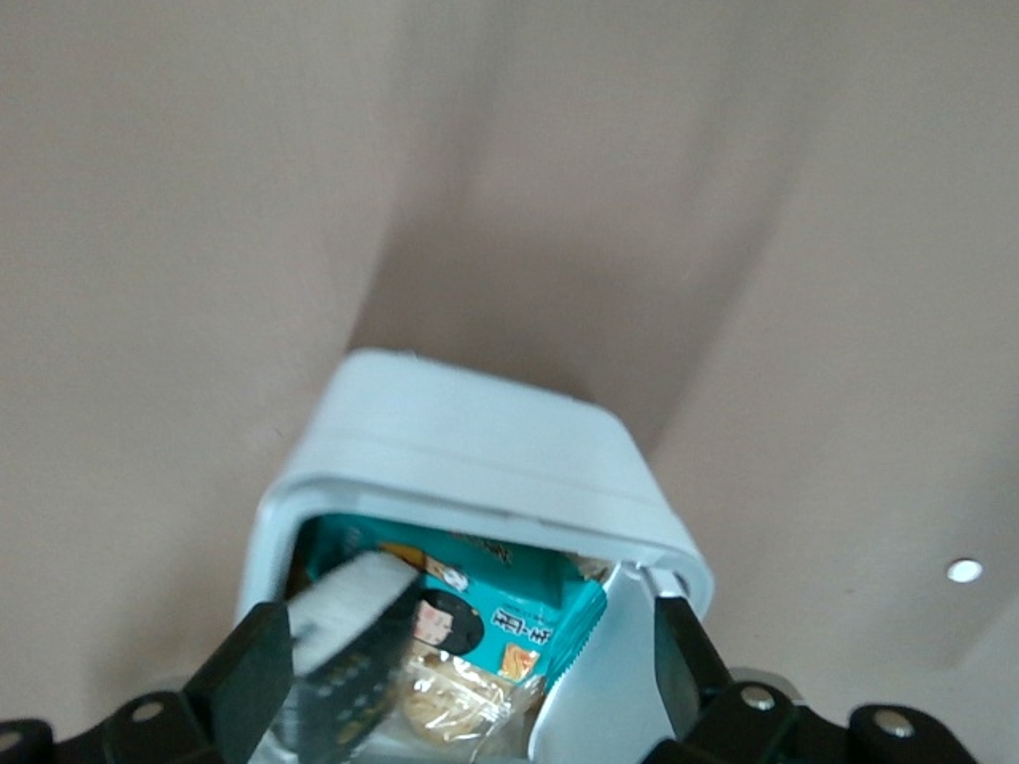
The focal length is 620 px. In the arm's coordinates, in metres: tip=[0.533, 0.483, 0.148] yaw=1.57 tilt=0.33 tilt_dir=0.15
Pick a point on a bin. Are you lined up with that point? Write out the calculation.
Bin: pixel (419, 441)
Going straight down, the gripper lands at: (472, 534)
Gap right in the image ≈ -0.018 m
Gap up in the image ≈ 0.013 m
Image right, in the arm's axes = (cos(yaw), sin(yaw)) = (cos(1.57), sin(1.57)) = (0.001, 1.000)
Image up, in the arm's axes = (-sin(yaw), cos(yaw)) = (-1.000, 0.001)
Move = gap right × image right + gap up × image up = -0.018 × (0.001, 1.000) + 0.013 × (-1.000, 0.001) = (-0.013, -0.018) m
Goal = tip + move = (0.533, 0.483) + (-0.013, -0.018) = (0.520, 0.465) m
Distance to move = √((-0.013)² + (-0.018)²) = 0.022 m
Lined up (within 0.02 m)? 0.022 ≥ 0.02, so no
